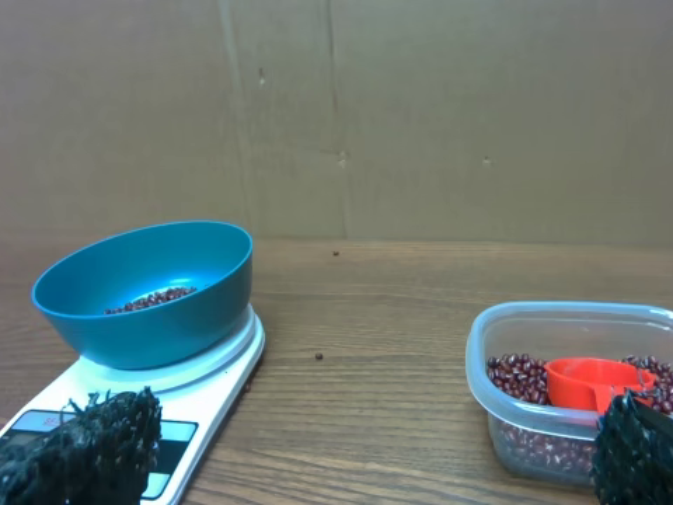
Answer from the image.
> To grab the orange scoop, do I steer left or right?
A. left B. right
B. right
> To grab the bowl at x=192, y=253, do I steer left or right?
A. right B. left
B. left
> Forward gap along the gripper's axis between gripper tips and the orange scoop?
A. 32.6 centimeters B. 17.1 centimeters
B. 17.1 centimeters
